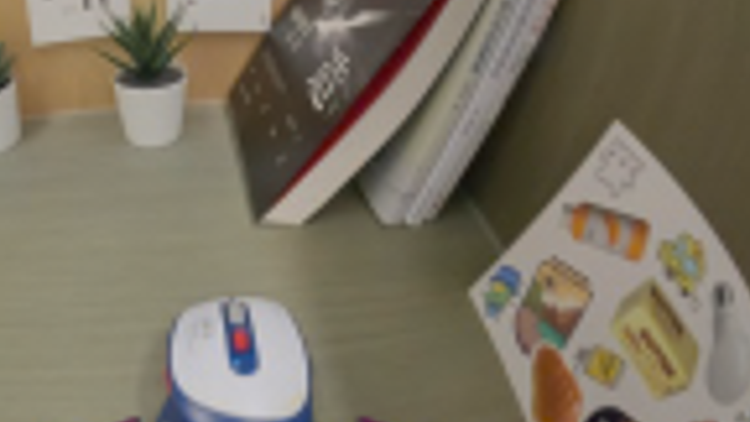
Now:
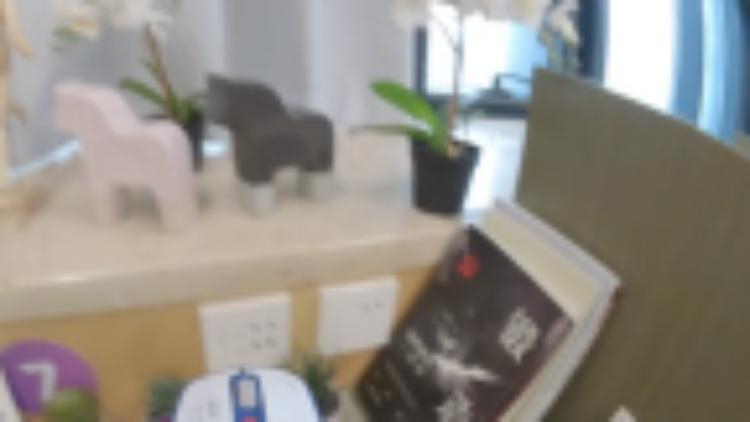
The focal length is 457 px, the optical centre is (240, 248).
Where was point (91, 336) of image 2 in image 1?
out of view
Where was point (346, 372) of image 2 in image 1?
[217, 71]
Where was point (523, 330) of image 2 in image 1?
out of view
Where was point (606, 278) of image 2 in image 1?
out of view
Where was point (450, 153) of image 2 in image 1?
out of view
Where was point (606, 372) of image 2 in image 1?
[583, 67]
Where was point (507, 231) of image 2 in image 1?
out of view
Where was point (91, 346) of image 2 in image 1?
out of view
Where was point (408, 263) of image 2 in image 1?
out of view
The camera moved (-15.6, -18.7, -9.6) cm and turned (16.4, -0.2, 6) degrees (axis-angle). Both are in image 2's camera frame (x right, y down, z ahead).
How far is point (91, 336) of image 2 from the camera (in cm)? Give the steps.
Same point in image 1: out of view, so can't triangulate
Depth by eye ≈ 42.4 cm
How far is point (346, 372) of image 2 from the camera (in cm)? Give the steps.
Same point in image 1: (217, 71)
Lens distortion: too large to triangulate
Depth by eye ≈ 51.8 cm
